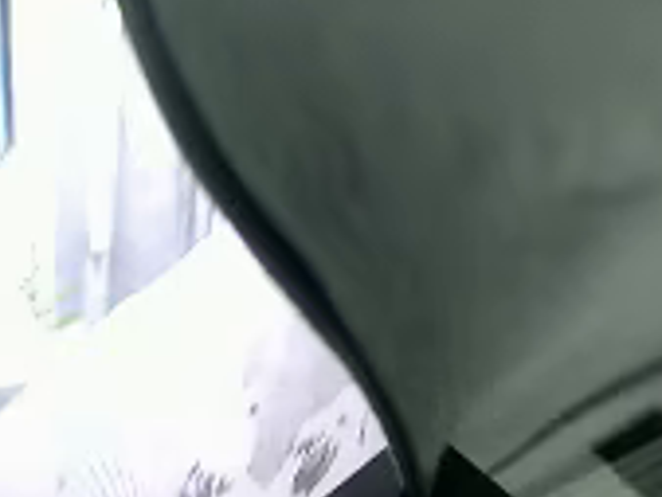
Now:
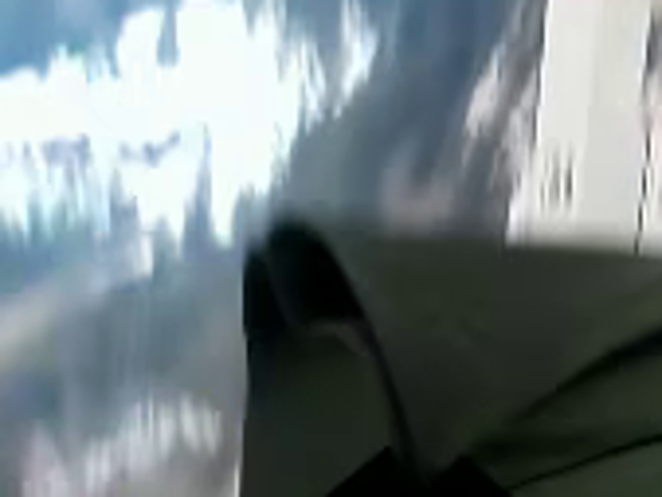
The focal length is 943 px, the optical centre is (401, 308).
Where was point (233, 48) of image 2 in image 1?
out of view
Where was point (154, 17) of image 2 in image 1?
out of view
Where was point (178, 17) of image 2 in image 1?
out of view
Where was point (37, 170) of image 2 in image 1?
out of view
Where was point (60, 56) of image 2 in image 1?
out of view
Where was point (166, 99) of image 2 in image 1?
out of view
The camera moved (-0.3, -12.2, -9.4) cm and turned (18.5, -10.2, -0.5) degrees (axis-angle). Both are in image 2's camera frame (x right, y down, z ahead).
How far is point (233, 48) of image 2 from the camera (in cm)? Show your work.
In image 1: out of view, so can't triangulate
Depth by eye ≈ 23.3 cm
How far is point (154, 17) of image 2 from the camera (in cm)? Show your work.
In image 1: out of view, so can't triangulate
Depth by eye ≈ 22.2 cm
